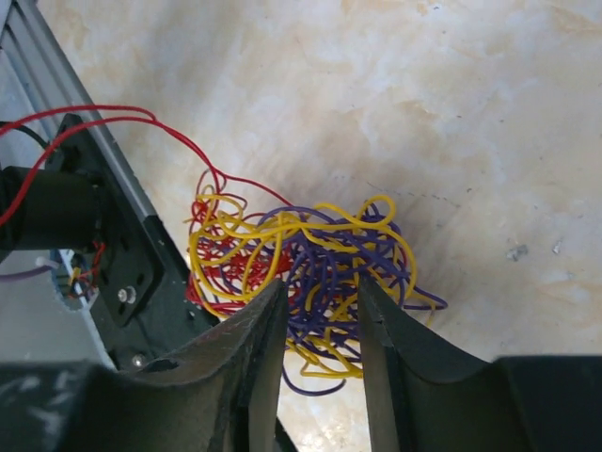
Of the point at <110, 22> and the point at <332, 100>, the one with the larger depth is the point at <110, 22>.
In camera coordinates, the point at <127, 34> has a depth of 346 mm.
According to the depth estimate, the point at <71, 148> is 383 mm from the camera.
